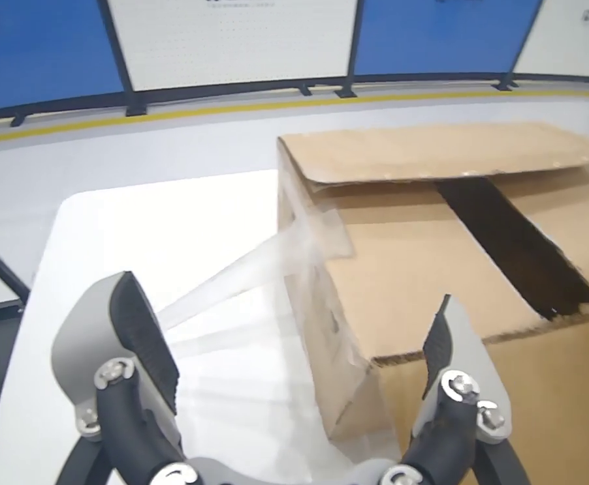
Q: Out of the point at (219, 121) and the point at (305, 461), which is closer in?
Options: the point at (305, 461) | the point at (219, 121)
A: the point at (305, 461)
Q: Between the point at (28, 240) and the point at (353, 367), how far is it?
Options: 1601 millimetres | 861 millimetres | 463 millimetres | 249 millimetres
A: 1601 millimetres
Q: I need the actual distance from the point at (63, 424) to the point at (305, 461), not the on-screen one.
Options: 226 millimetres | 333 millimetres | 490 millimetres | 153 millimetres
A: 226 millimetres
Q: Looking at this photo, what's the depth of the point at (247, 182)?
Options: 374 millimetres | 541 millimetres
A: 541 millimetres
